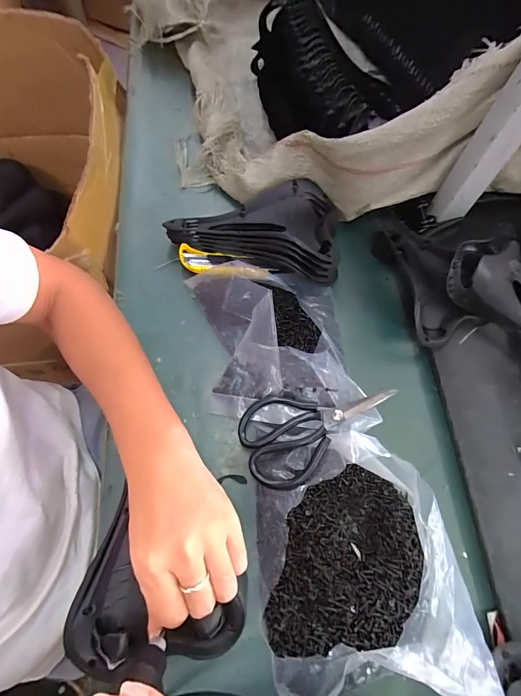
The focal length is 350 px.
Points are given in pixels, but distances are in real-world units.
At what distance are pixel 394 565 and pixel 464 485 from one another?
0.134 meters

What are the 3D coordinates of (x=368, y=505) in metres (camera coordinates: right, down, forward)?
(0.127, 0.185, 0.414)

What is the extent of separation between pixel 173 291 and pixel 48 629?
0.443 metres

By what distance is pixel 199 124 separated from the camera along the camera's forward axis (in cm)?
62.8

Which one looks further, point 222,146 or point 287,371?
point 222,146

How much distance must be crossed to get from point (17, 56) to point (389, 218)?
2.820 ft

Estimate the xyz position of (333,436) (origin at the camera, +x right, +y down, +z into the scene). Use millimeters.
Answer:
(84, 103, 410)

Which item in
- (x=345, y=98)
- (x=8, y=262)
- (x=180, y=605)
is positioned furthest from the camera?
(x=345, y=98)

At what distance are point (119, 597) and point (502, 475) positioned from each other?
44.4cm

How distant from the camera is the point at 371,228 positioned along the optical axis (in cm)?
55.4

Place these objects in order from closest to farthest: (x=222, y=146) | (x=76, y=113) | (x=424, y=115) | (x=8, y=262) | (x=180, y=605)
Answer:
(x=180, y=605) → (x=8, y=262) → (x=424, y=115) → (x=222, y=146) → (x=76, y=113)

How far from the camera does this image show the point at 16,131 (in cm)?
84.7

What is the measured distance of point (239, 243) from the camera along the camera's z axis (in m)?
0.498

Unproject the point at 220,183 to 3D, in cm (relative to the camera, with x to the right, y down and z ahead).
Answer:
(-6.7, -27.4, 58.6)

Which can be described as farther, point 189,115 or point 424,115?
point 189,115

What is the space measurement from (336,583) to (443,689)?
0.383 feet

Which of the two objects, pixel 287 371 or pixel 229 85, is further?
pixel 229 85

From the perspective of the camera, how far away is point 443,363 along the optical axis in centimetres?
47.4

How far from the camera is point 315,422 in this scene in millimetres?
431

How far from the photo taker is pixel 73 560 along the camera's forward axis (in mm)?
431

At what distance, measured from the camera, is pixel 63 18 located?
662mm

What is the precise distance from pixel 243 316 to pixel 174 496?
25.5 cm

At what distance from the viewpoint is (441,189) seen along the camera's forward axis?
0.529m
